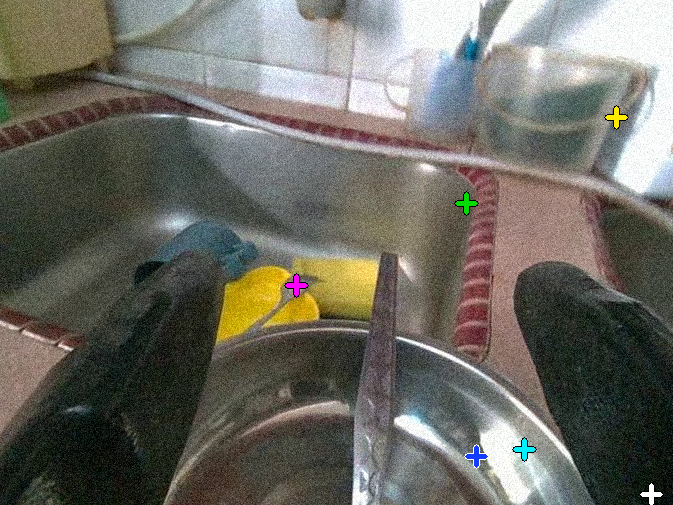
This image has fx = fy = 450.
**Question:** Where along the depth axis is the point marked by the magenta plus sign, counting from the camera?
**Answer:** 39.1 centimetres

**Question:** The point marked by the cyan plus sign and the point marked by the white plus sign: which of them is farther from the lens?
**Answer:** the point marked by the cyan plus sign

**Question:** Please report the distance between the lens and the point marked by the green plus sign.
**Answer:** 37.9 centimetres

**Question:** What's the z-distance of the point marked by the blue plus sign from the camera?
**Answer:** 15.4 centimetres

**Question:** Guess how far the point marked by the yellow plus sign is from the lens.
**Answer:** 35.7 centimetres

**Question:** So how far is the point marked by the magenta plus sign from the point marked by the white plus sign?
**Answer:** 33.8 centimetres

